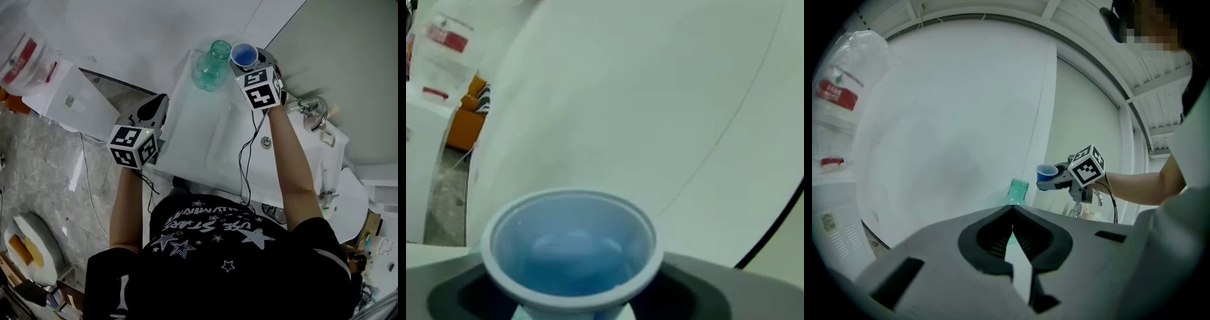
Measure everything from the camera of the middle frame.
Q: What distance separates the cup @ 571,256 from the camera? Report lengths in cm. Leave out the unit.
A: 9.3
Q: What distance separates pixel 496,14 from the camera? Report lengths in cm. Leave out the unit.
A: 43.9
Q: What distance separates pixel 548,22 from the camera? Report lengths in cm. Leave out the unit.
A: 98.4
